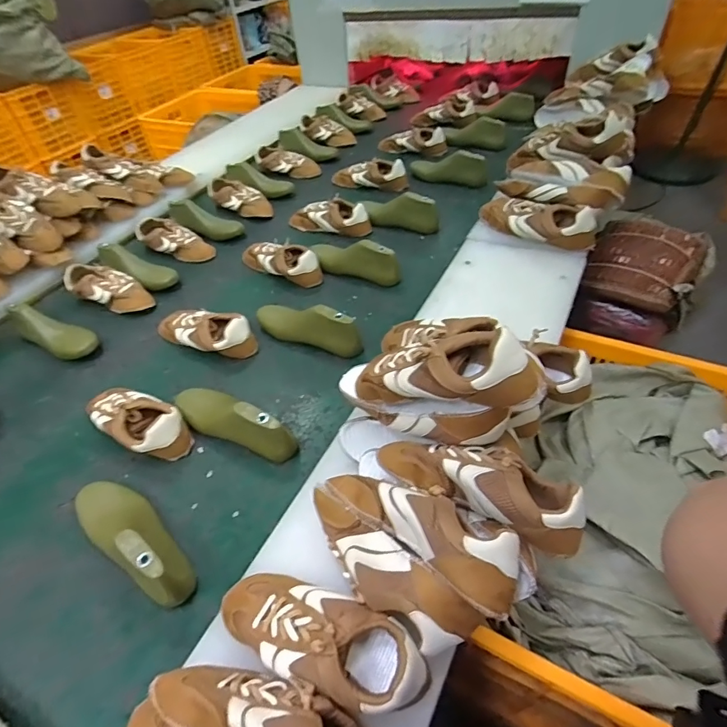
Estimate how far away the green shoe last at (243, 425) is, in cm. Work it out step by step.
Edges: (174, 398), (298, 447)
Physical span across the view ≈ 20.6 cm
Apparent span = √((298 - 174)² + (447 - 398)²) = 133 px
Focal length ≈ 440 px
Distance = focal length × physical span / apparent span = 440 × 20.6 / 133 = 68.2 cm
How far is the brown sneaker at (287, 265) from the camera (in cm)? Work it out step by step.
Edges: (244, 251), (323, 278)
Physical span across the view ≈ 18.9 cm
Apparent span = √((323 - 244)² + (278 - 251)²) = 83 px
Distance = focal length × physical span / apparent span = 440 × 18.9 / 83 = 100.2 cm
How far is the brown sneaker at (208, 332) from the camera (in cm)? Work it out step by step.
Edges: (158, 325), (258, 347)
Physical span across the view ≈ 19.9 cm
Apparent span = √((258 - 158)² + (347 - 325)²) = 102 px
Distance = focal length × physical span / apparent span = 440 × 19.9 / 102 = 85.8 cm
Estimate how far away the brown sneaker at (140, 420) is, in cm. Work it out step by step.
Edges: (89, 401), (193, 446)
Physical span across the view ≈ 18.1 cm
Apparent span = √((193 - 89)² + (446 - 401)²) = 113 px
Distance = focal length × physical span / apparent span = 440 × 18.1 / 113 = 70.5 cm
